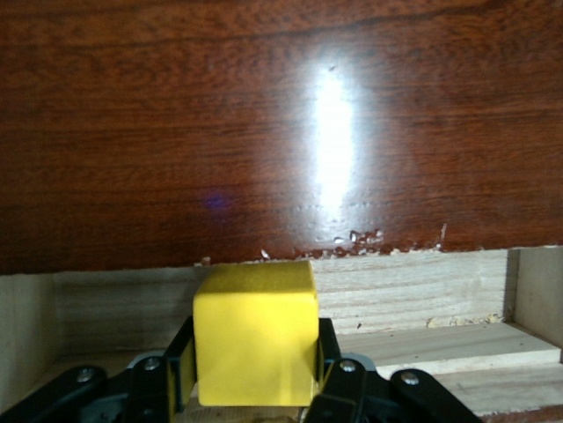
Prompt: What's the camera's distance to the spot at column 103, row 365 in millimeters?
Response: Roughly 191 mm.

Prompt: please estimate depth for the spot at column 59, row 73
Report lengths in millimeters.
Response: 108 mm or so.

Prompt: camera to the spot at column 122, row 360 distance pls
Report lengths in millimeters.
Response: I'd say 195 mm.

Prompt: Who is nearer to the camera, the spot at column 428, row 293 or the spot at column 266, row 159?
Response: Should be the spot at column 266, row 159.

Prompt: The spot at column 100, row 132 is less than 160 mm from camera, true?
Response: yep

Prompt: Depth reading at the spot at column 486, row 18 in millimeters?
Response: Roughly 125 mm from the viewpoint.

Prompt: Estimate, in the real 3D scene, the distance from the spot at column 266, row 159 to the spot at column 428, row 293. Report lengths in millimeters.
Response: I'd say 166 mm.

